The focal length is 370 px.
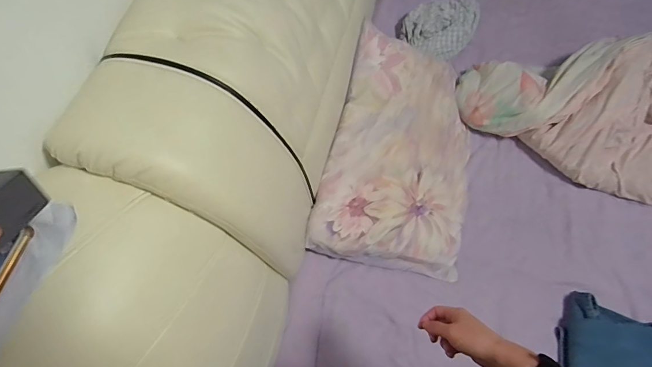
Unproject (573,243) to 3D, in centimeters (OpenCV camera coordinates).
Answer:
(68.1, 16.4, 102.3)

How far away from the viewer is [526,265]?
39.35 inches

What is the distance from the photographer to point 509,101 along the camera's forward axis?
1073mm

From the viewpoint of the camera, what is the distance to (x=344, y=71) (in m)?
0.985

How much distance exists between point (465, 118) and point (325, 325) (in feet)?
2.400

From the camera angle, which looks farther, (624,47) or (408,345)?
(624,47)

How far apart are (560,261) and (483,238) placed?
0.209 m

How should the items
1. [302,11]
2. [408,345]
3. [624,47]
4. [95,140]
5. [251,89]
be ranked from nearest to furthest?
[95,140], [251,89], [302,11], [408,345], [624,47]

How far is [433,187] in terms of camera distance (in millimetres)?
1017

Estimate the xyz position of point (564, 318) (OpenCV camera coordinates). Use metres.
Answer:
(0.603, 0.340, 0.943)

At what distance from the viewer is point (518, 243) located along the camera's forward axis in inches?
40.36

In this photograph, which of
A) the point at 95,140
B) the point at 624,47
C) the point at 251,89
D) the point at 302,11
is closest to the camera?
the point at 95,140

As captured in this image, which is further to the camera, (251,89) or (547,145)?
(547,145)

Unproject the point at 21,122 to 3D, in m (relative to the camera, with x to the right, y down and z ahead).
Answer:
(-0.453, -0.091, 0.555)

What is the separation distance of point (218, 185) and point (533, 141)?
3.144 feet

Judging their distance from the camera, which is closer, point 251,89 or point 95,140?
point 95,140

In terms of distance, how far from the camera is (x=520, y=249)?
102.1 cm

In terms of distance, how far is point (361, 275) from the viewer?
3.171ft

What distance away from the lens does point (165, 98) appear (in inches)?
21.80

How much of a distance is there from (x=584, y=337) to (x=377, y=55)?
89.6cm

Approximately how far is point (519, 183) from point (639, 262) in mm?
363

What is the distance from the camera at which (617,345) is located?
0.881 metres

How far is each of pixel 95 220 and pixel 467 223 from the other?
0.888 meters
